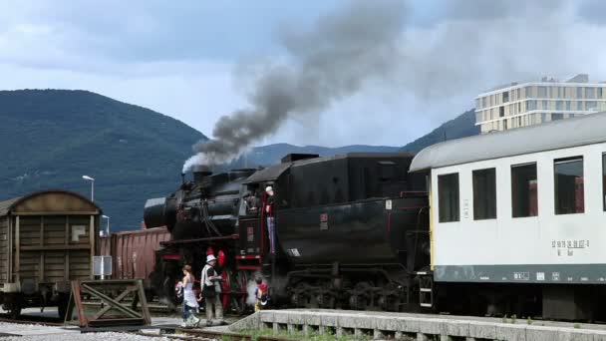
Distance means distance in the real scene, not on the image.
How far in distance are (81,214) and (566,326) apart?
52.7 ft

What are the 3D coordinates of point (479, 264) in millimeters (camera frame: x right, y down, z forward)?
(3044, 1621, 17672)

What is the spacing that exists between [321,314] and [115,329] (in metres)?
5.83

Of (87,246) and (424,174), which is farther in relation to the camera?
(87,246)

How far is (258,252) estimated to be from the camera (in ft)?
80.7

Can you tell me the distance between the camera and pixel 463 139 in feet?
61.2

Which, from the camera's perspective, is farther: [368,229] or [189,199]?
[189,199]

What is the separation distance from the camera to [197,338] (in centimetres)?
1875

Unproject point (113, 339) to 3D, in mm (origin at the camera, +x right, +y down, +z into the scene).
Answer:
(-3565, 3172, 19281)

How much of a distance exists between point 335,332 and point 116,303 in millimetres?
7016

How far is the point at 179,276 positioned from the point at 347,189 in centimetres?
998

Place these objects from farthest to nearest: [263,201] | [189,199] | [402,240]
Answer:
[189,199]
[263,201]
[402,240]

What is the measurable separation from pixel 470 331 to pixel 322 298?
813cm

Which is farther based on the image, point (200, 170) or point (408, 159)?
point (200, 170)

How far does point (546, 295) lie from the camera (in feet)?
54.3

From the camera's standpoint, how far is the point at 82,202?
2722cm

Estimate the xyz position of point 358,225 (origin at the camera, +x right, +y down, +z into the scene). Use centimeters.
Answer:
(113, 113, 2089)

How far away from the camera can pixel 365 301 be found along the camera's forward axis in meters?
21.5

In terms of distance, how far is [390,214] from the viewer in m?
19.9

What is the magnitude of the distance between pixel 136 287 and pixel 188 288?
2.13m

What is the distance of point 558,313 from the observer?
16312 mm

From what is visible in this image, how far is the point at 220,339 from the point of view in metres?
18.3

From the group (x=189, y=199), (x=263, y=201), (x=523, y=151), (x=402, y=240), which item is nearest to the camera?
(x=523, y=151)
